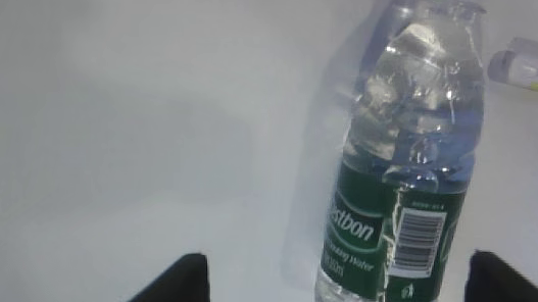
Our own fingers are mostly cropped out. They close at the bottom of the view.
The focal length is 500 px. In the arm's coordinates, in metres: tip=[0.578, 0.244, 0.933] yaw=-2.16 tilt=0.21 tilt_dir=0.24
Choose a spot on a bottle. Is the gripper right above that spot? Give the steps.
Bottle: at (406, 165)
Spot straight below the gripper: (370, 177)
Gap right in the image ≈ 0.016 m
Gap up in the image ≈ 0.006 m
Image right, in the arm's axes = (cos(yaw), sin(yaw)) = (cos(-2.16), sin(-2.16)) = (-0.556, -0.831)
Image up, in the arm's axes = (-sin(yaw), cos(yaw)) = (0.831, -0.556)
Move = gap right * image right + gap up * image up = 0.016 * (-0.556, -0.831) + 0.006 * (0.831, -0.556) = (-0.004, -0.017) m
New position = tip + move = (0.578, 0.244) + (-0.004, -0.017) = (0.574, 0.227) m
Distance to move = sqrt((-0.004)^2 + (-0.017)^2) = 0.017 m
Lined up (within 0.02 m)? 0.017 < 0.02, so yes
